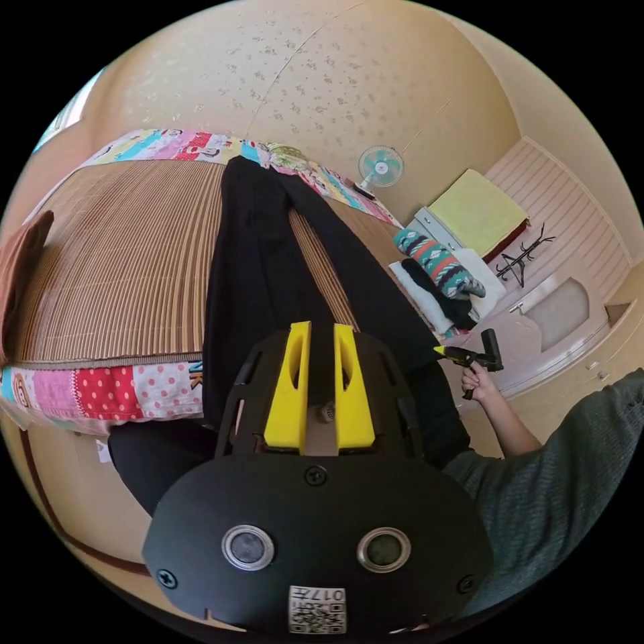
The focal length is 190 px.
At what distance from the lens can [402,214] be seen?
1.961 m

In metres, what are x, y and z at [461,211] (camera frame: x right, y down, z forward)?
(1.590, -1.350, 1.601)

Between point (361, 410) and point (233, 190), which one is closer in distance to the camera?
point (361, 410)

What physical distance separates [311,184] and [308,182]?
3.0cm

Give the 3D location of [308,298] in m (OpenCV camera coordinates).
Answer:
(-0.031, -0.056, 0.359)

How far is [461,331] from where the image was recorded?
79.6cm

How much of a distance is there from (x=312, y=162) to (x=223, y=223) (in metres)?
1.390

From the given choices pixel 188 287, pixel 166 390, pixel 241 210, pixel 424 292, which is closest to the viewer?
pixel 166 390

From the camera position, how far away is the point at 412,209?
191.9 centimetres

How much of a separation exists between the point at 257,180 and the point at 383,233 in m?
0.696

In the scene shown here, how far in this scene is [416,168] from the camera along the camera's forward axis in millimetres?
1420

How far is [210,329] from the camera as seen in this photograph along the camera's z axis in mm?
240

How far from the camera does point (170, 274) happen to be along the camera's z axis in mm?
253

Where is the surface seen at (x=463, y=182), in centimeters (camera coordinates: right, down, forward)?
(168.4, -175.8, 148.1)

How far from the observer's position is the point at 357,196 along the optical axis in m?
1.200

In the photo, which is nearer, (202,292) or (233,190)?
(202,292)

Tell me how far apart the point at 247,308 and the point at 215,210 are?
0.338 metres

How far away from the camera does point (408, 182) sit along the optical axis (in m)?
1.561

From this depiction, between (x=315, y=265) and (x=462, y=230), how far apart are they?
7.152ft

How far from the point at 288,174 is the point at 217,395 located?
1.119m

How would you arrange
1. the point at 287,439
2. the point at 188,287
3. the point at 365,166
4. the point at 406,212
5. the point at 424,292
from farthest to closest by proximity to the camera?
the point at 406,212, the point at 365,166, the point at 424,292, the point at 188,287, the point at 287,439

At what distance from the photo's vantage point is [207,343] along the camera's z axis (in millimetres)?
232
